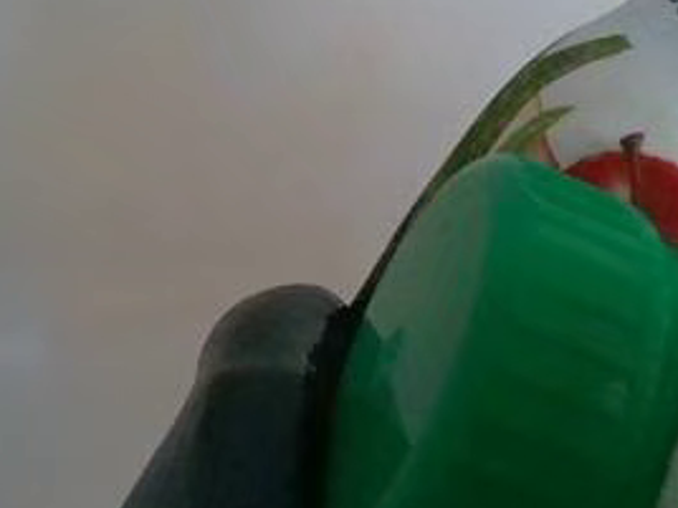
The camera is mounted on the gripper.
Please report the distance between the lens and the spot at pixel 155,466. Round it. 0.07 metres.
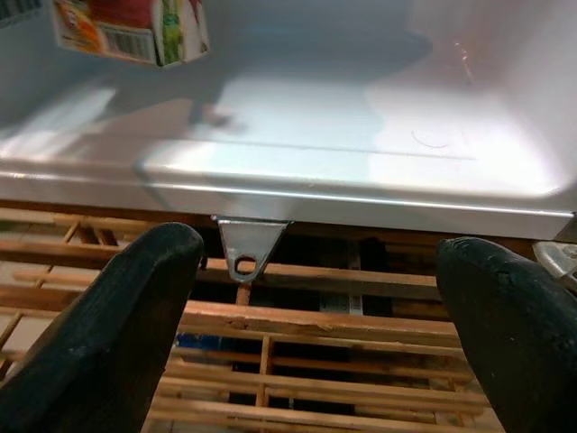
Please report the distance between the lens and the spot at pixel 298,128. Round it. 0.23 metres.
